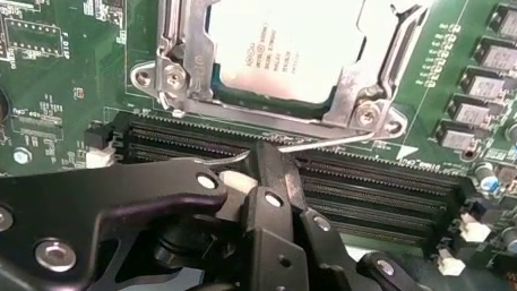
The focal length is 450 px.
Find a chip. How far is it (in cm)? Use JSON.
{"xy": [276, 53], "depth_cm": 14.9}
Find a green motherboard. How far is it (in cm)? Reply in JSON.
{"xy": [42, 9], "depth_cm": 15.6}
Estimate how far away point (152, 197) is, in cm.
9.5
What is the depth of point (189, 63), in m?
0.16
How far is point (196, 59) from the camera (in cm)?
15.4
